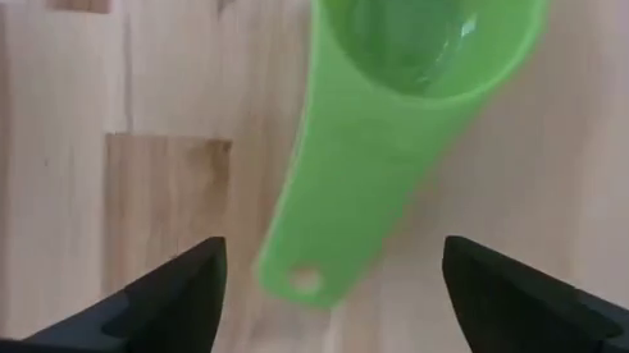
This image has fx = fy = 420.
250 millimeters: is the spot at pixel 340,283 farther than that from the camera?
No
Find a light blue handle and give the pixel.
Not found
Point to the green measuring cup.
404,104
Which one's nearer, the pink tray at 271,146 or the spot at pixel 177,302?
Not in this picture
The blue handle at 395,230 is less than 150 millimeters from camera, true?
Not in view
